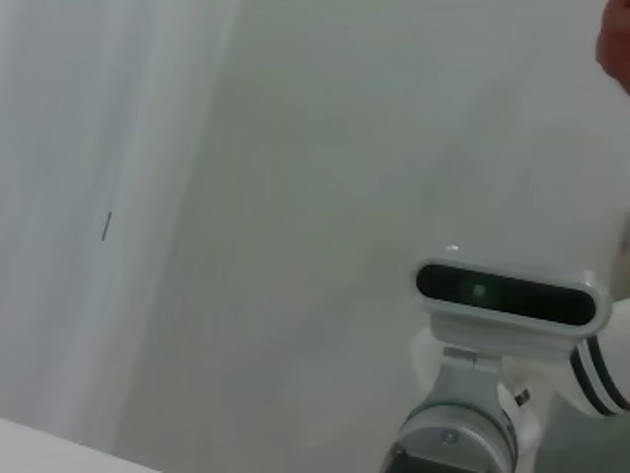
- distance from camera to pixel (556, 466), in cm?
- 95.5 cm
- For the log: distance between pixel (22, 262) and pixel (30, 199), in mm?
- 73 mm
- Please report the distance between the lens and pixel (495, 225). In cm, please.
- 170.2 cm
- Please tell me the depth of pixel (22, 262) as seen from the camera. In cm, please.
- 115.0 cm
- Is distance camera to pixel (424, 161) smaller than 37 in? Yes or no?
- No
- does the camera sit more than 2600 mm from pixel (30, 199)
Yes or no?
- No
